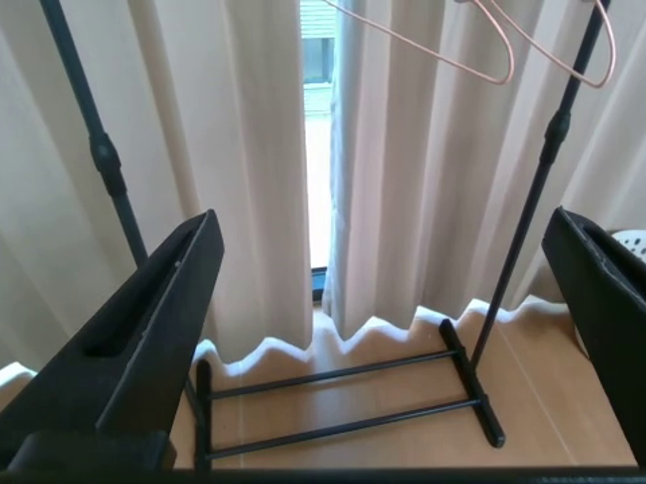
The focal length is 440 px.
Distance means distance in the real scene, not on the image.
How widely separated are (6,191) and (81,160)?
153 millimetres

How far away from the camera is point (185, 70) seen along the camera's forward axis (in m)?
0.771

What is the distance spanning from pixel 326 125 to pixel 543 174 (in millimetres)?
446

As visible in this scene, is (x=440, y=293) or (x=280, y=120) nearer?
(x=280, y=120)

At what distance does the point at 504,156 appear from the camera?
3.269ft

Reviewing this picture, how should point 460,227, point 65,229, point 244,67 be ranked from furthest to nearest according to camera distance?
point 460,227
point 65,229
point 244,67

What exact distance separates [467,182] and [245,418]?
857 millimetres

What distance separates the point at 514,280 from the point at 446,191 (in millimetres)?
448

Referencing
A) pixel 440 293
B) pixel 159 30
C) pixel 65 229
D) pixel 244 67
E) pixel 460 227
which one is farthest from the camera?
pixel 440 293

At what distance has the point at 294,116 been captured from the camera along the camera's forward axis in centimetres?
86.5

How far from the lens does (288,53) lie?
0.786 metres

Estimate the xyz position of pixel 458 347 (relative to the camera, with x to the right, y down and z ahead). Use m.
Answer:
(0.415, 0.324, 1.328)

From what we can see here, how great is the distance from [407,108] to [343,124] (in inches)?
5.69

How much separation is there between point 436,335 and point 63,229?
1.061 m

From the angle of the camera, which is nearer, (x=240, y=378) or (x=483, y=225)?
(x=483, y=225)

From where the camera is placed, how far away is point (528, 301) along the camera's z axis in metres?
1.484

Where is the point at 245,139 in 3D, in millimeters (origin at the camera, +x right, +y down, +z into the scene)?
(-158, -214, 929)

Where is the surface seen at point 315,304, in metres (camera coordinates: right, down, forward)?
(-0.022, 0.211, 1.504)

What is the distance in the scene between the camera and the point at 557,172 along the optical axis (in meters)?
1.077

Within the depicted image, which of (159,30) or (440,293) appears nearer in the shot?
(159,30)

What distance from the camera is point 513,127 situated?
0.946 meters

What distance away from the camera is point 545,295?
1.440 meters

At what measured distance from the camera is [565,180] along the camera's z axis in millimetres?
1079
